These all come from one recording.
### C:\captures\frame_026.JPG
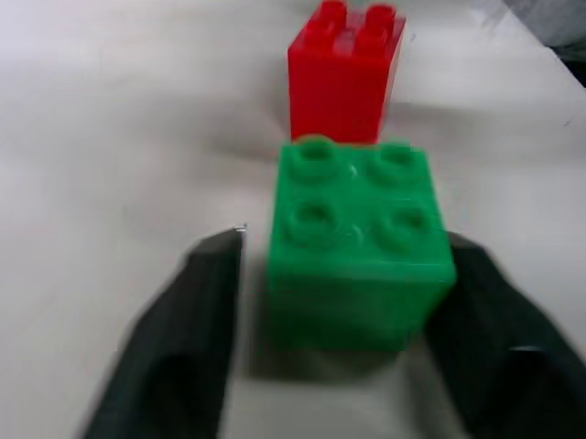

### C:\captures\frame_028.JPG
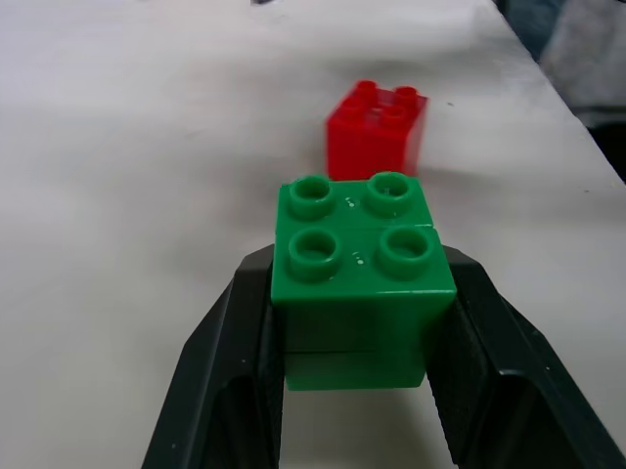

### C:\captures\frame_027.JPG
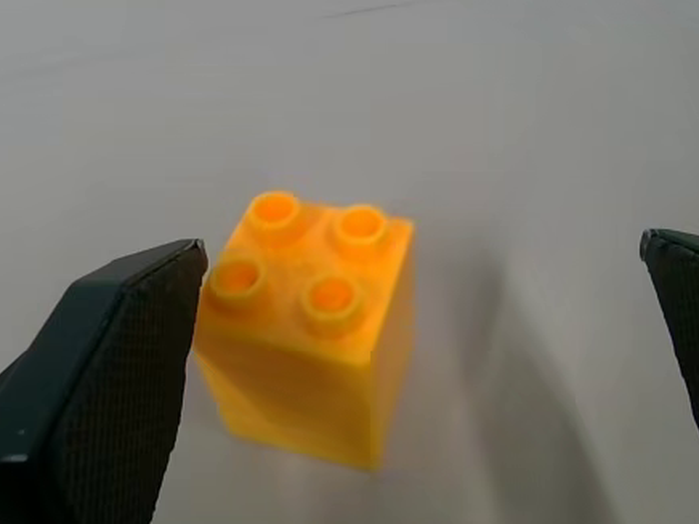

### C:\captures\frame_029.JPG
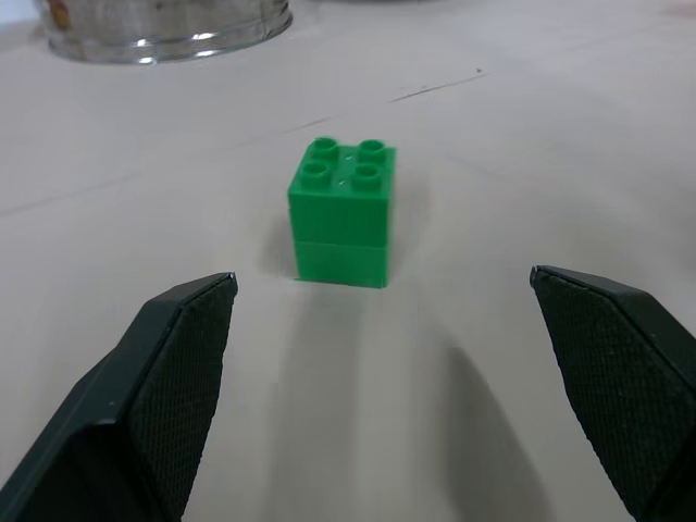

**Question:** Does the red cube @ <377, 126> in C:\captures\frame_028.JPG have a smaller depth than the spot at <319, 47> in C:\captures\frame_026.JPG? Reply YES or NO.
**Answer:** NO

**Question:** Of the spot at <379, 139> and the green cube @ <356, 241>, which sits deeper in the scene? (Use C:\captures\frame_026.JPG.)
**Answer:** spot at <379, 139>

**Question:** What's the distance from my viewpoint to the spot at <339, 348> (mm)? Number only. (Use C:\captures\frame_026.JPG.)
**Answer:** 87

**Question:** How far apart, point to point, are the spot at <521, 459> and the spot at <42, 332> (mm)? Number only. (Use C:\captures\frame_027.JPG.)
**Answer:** 93

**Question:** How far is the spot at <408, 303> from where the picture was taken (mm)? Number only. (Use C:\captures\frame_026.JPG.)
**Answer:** 72

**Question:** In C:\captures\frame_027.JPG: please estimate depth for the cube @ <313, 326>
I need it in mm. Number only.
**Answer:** 104

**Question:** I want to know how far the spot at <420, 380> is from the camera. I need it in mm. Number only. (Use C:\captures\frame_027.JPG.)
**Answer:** 138

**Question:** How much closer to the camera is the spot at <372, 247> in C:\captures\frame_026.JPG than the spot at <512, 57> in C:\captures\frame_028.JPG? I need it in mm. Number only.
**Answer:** 204

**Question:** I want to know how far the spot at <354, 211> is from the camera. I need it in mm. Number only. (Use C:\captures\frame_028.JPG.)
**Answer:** 82

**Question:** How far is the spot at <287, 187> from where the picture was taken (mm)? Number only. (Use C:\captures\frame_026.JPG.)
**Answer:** 79

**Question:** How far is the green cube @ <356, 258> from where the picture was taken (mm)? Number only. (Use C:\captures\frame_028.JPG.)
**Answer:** 72

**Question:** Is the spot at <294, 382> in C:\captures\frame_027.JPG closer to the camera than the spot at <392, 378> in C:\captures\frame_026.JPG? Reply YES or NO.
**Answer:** NO

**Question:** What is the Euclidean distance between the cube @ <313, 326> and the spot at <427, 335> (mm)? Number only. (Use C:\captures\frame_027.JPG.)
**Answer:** 48

